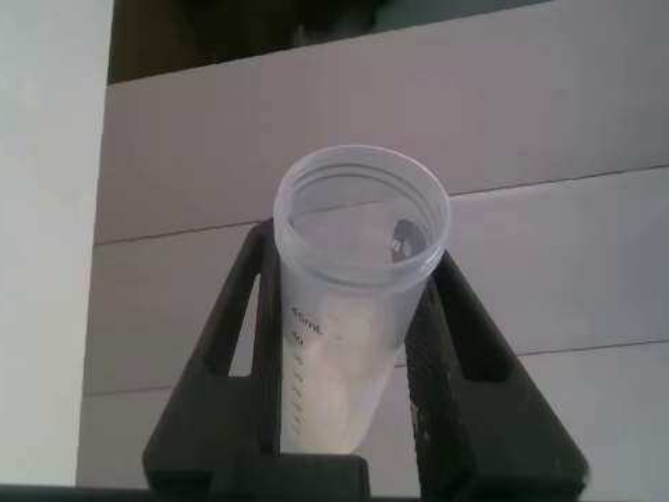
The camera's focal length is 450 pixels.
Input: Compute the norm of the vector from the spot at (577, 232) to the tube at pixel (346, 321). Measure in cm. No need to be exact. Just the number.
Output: 115
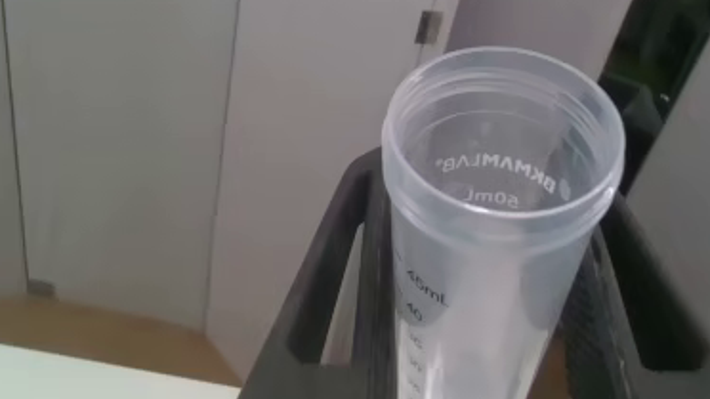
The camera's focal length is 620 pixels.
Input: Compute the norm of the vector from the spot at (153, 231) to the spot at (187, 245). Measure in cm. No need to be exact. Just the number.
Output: 7
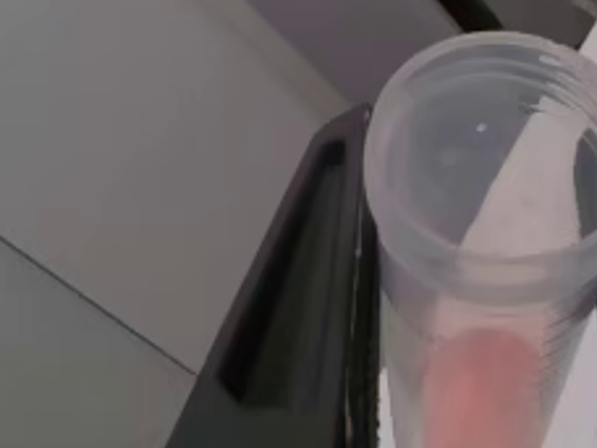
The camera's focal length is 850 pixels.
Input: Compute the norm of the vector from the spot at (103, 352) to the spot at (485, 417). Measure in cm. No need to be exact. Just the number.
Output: 103
